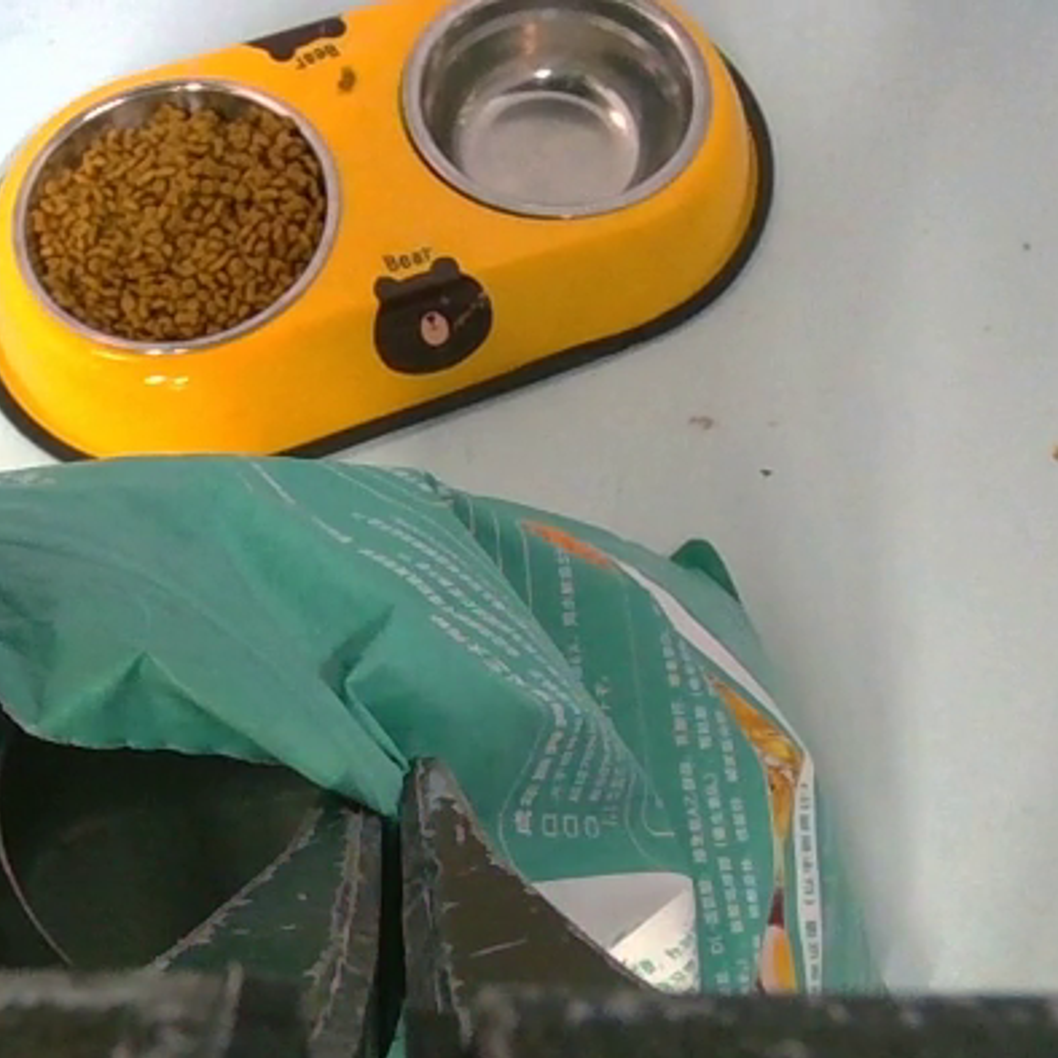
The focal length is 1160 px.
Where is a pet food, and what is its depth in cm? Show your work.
Pixel: (175, 216)
Opposite edges: (25, 216), (328, 216)
Apparent size = 328 − 25 = 303 px
Real size ≈ 13.2 cm
Depth = focal length × real size ÷ apparent size = 1160 × 13.2 ÷ 303 = 50.5 cm
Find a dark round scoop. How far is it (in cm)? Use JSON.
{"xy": [116, 847], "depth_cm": 20.6}
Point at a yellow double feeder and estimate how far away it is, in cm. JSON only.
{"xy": [514, 283], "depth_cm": 48.1}
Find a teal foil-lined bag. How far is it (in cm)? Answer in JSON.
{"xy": [331, 605], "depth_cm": 15.2}
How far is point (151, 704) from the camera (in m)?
0.128
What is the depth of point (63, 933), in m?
0.201
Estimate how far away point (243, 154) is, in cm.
49.9
